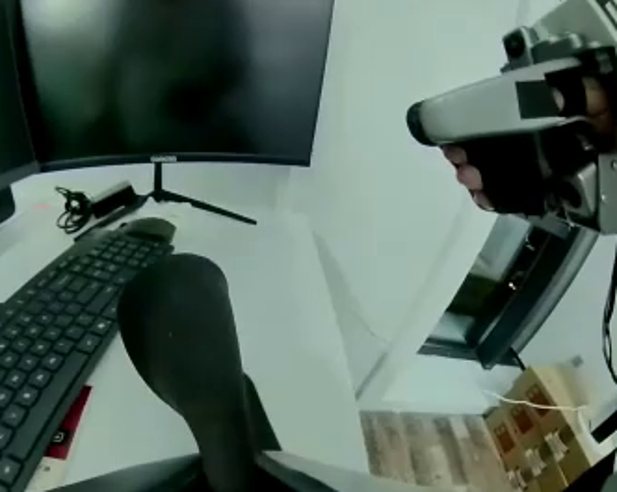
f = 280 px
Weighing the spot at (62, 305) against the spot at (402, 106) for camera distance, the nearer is the spot at (62, 305).
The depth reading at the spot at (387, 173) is 69.8 cm.
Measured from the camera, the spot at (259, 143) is 54.1 cm away.
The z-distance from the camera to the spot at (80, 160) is 35.7 cm.
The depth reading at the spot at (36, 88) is 27.9 cm.
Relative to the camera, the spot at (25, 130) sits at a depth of 24.8 cm.
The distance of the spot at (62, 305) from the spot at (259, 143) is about 44.5 cm.
